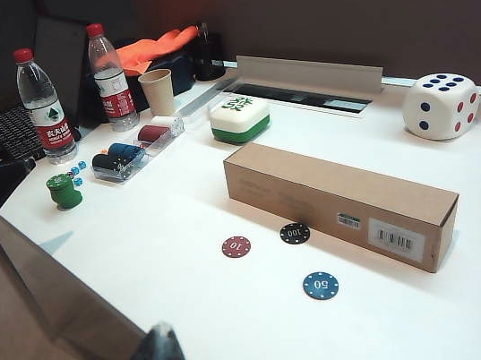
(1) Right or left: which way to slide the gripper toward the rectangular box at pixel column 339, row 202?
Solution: right
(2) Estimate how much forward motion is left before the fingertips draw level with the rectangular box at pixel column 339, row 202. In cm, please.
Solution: around 33.8 cm
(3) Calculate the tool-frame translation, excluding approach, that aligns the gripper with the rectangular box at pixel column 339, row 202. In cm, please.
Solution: right by 17.0 cm, then down by 20.4 cm
